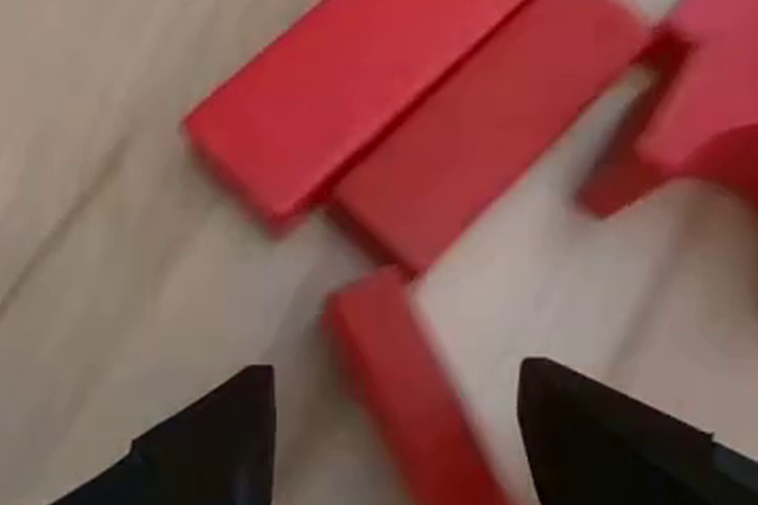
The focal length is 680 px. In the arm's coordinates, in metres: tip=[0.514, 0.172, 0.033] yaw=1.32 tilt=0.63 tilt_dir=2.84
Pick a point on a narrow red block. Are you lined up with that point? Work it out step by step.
Narrow red block: pixel (436, 445)
Spot straight below the gripper: (391, 395)
Gap right in the image ≈ 0.007 m
Gap up in the image ≈ -0.008 m
Image right, in the arm's axes = (cos(yaw), sin(yaw)) = (cos(1.32), sin(1.32)) = (0.248, 0.969)
Image up, in the arm's axes = (-sin(yaw), cos(yaw)) = (-0.969, 0.248)
Move = gap right × image right + gap up × image up = 0.007 × (0.248, 0.969) + (-0.008) × (-0.969, 0.248) = (0.009, 0.005) m
New position = tip + move = (0.514, 0.172) + (0.009, 0.005) = (0.523, 0.177) m
Length of the move = √(0.009² + 0.005²) = 0.010 m
Lined up (within 0.02 m)? 0.010 < 0.02, so yes
